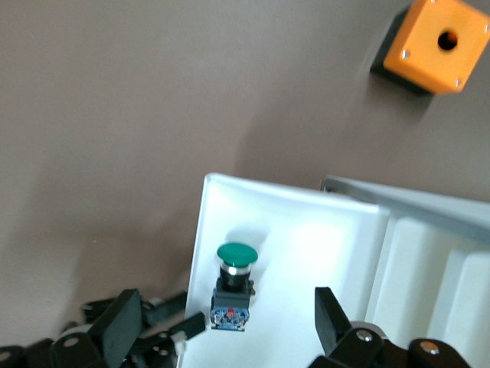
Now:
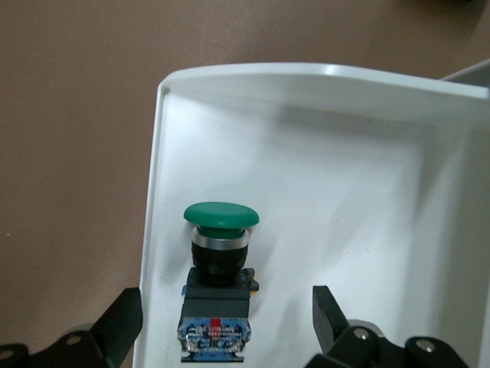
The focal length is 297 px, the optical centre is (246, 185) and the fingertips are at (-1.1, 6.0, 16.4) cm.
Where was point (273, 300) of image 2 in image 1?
[263, 297]
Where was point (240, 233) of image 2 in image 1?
[247, 265]
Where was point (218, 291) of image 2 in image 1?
[233, 294]
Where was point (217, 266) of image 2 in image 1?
[233, 282]
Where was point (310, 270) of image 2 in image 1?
[286, 281]
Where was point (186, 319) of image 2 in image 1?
[215, 307]
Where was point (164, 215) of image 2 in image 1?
[202, 248]
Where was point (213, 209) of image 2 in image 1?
[233, 251]
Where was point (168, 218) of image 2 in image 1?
[206, 249]
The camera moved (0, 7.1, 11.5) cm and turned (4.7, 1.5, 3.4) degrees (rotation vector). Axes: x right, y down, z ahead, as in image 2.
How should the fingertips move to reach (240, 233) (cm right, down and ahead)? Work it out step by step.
Same point in image 1: (247, 265)
Lens distortion: small
With the camera's turn undone = (247, 265) rotated by (-4.7, -1.5, -3.4) degrees = (245, 292)
Shift in y = 292 - 233 = 59 px
Pixels from centre = 292 - 185 = 107 px
Depth = (focal length * move down - pixels from centre * move ahead) / shift = (297 * 7.1 - 107 * 11.5) / 59 = (2108.7 - 1230.5) / 59 = 878.2 / 59 = 14.9 cm
Right of the camera = (x - centre x) * depth / focal length = (240 - 246) * 14.9 / 297 = -0.3 cm
Down from the camera = (y - centre y) * depth / focal length = (233 - 185) * 14.9 / 297 = 2.4 cm
Offset = (right, down, depth) - fingertips = (-0.3, 2.4, 14.9) - (-1.1, 6.0, 16.4) = (0.8, -3.6, -1.5) cm
Between the fingers? no
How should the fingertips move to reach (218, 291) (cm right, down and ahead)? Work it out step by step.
Same point in image 1: (233, 294)
Lens distortion: small
With the camera's turn undone = (233, 294) rotated by (-4.7, -1.5, -3.4) degrees = (232, 324)
Shift in y = 324 - 291 = 33 px
Pixels from centre = 324 - 185 = 139 px
Depth = (focal length * move down - pixels from centre * move ahead) / shift = (297 * 7.1 - 139 * 11.5) / 33 = (2108.7 - 1598.5) / 33 = 510.2 / 33 = 15.5 cm
Right of the camera = (x - centre x) * depth / focal length = (218 - 246) * 15.5 / 297 = -1.5 cm
Down from the camera = (y - centre y) * depth / focal length = (291 - 185) * 15.5 / 297 = 5.5 cm
Offset = (right, down, depth) - fingertips = (-1.5, 5.5, 15.5) - (-1.1, 6.0, 16.4) = (-0.4, -0.5, -0.9) cm
Between the fingers? yes
